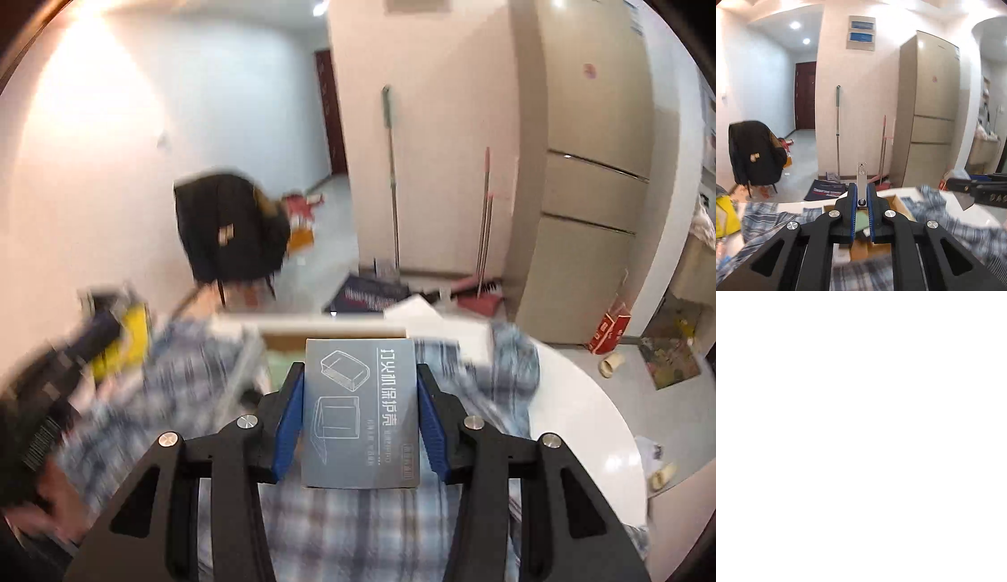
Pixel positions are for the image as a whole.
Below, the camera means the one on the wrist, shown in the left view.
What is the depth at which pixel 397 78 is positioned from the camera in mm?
1045

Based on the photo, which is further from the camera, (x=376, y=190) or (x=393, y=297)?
(x=393, y=297)

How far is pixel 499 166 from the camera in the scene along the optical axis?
1168mm

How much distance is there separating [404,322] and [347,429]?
1.234ft

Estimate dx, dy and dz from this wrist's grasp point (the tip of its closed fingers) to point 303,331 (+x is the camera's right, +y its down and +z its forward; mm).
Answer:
(-83, 13, 281)

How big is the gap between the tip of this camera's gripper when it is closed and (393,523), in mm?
229

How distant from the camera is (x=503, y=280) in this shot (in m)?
1.530

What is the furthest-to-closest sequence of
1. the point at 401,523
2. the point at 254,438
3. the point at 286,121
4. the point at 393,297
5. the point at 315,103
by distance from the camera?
1. the point at 315,103
2. the point at 286,121
3. the point at 393,297
4. the point at 401,523
5. the point at 254,438

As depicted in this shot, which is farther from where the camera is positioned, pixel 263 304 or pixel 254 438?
pixel 263 304

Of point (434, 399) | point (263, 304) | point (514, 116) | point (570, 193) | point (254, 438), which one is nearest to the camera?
point (254, 438)

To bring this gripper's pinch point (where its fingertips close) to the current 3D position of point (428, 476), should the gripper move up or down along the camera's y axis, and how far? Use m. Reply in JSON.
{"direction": "down", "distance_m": 0.167}

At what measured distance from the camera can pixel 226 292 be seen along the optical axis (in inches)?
75.49

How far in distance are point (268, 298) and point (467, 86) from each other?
175.2 centimetres

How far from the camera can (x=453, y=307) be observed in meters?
1.474

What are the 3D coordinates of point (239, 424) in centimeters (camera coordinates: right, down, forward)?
(-3.6, 3.9, 7.3)

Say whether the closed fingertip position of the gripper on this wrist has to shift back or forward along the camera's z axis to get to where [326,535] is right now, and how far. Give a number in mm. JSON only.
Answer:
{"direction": "forward", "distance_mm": 87}

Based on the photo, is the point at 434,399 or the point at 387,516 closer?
the point at 434,399

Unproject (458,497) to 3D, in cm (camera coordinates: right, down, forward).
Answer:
(11.4, 22.1, 23.4)

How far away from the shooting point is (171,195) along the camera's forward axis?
1566mm

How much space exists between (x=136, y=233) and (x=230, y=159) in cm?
113.1

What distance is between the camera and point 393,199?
56.74 inches

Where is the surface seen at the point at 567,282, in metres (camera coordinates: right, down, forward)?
(0.928, -0.070, 0.949)

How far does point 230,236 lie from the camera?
4.301 ft

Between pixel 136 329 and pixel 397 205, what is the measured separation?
1.383m

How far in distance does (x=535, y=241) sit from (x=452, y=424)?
1.114m

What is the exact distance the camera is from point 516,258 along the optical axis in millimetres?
1242

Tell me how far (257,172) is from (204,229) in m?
1.490
